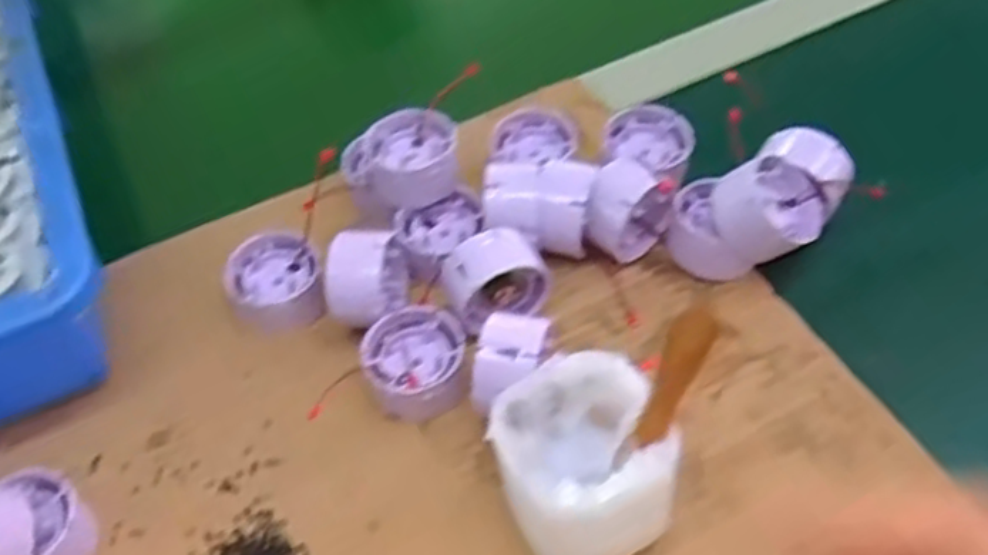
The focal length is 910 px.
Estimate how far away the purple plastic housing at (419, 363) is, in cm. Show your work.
Opposite edges: (413, 305), (413, 421)
Physical size ≈ 5.4 cm
Size in pixels = 421 - 305 = 116 px
Depth = focal length × physical size / size in pixels = 910 × 5.4 / 116 = 42.4 cm
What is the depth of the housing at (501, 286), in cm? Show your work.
Opposite edges: (448, 300), (542, 258)
Physical size ≈ 5.0 cm
Size in pixels = √((542 - 448)² + (300 - 258)²) = 103 px
Depth = focal length × physical size / size in pixels = 910 × 5.0 / 103 = 44.2 cm
